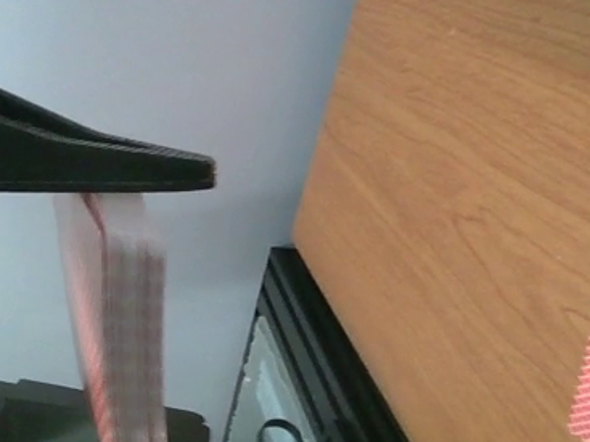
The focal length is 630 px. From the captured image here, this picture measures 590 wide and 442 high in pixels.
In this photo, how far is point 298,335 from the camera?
505 mm

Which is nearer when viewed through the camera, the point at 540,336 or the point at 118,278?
the point at 118,278

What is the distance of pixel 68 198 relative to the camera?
14.8 cm

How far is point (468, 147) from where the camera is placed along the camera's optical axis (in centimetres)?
32.0

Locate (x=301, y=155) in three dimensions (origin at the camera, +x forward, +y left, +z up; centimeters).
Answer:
(56.2, -0.5, 5.7)

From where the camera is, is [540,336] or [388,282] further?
[388,282]

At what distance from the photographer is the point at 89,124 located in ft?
1.64

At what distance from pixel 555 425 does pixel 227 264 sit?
1.276 feet

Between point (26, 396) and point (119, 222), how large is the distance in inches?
3.32

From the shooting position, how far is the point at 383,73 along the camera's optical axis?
0.41 m

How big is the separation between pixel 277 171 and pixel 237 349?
205mm

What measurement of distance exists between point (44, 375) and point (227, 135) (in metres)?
0.30

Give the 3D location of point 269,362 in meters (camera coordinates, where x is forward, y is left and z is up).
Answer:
(0.562, 0.024, -0.128)

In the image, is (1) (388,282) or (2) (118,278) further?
(1) (388,282)

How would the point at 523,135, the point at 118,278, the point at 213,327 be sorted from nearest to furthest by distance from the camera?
the point at 118,278 < the point at 523,135 < the point at 213,327

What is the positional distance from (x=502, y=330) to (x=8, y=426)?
0.684 ft

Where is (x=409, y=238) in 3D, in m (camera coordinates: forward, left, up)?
(0.363, -0.064, -0.010)

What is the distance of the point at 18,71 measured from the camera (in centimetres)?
46.5

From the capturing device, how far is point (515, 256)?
0.28m

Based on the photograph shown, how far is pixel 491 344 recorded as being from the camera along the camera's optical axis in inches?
11.41

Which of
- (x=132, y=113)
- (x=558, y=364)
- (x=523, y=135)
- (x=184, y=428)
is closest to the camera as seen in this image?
(x=184, y=428)

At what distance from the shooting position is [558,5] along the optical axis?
10.71 inches

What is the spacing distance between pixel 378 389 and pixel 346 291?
70mm
